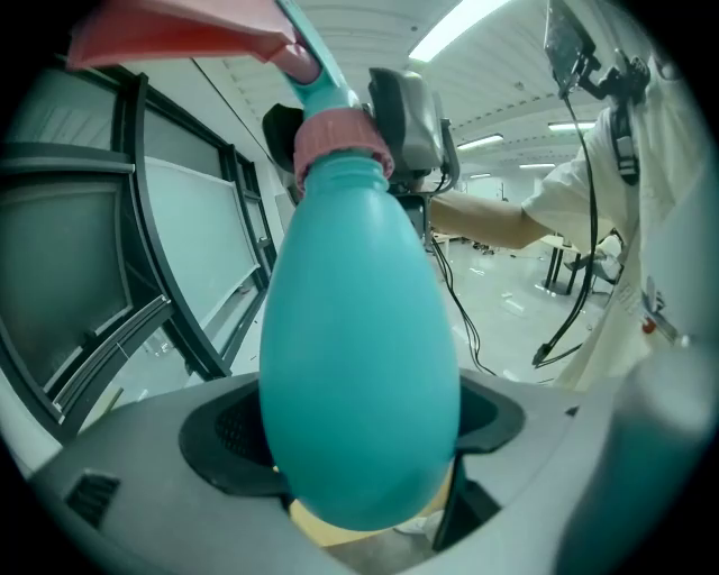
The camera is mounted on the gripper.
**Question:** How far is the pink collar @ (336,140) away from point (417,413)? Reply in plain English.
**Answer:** Roughly 4.7 inches in a straight line.

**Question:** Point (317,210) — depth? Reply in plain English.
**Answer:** Depth: 2.7 inches.

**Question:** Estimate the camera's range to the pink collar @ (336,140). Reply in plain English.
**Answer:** Maybe 2.5 inches.

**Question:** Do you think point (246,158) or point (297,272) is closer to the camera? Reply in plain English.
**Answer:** Point (297,272).

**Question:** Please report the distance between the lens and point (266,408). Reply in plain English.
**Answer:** Maybe 2.4 inches.

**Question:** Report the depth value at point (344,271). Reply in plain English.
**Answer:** 2.4 inches.

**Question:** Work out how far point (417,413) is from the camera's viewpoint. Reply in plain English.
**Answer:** I'd estimate 2.1 inches.

